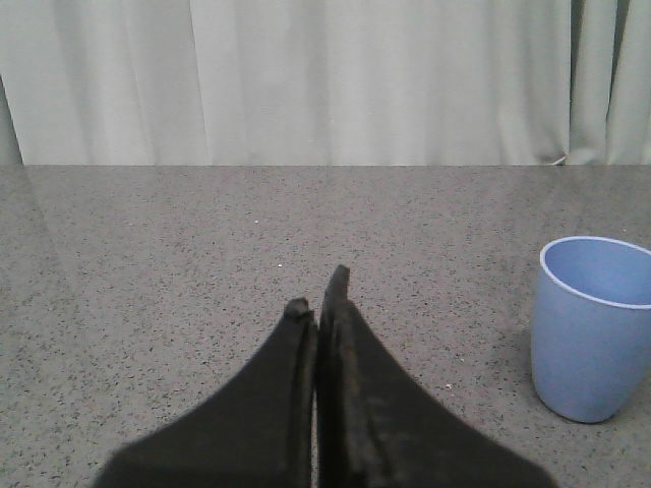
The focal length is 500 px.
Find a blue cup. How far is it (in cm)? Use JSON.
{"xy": [591, 330], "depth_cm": 28.6}
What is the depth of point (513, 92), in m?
0.698
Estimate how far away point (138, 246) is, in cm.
55.1
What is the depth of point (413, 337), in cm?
40.8
